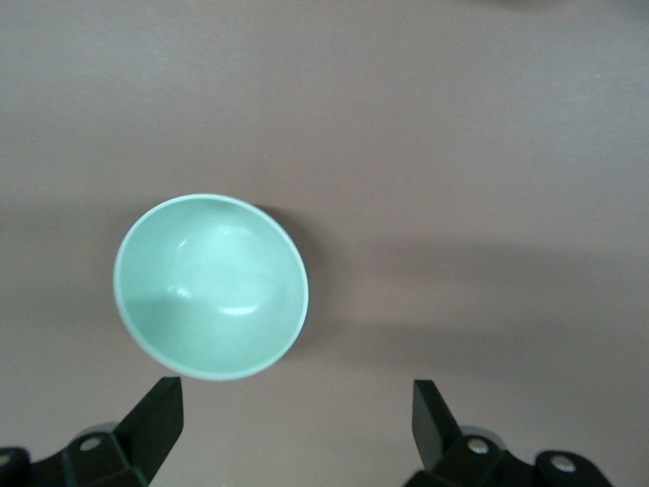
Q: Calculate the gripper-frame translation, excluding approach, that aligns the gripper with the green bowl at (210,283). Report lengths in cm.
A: left: 8.3 cm, then up: 1.0 cm
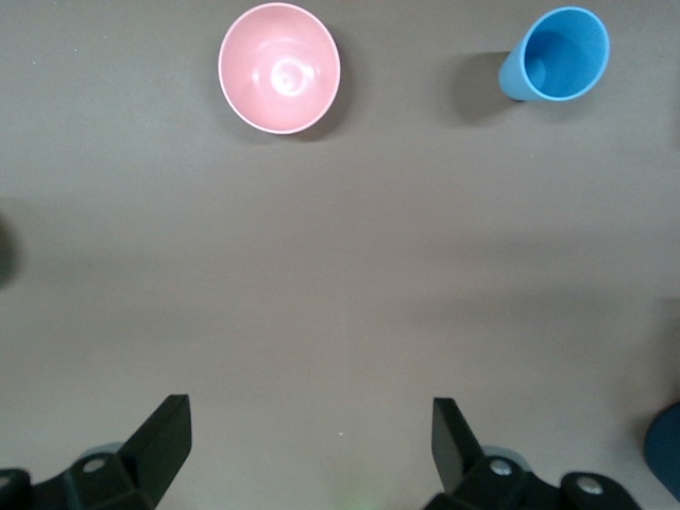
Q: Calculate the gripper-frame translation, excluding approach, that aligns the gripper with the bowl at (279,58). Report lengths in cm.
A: left: 6.1 cm, then up: 25.7 cm
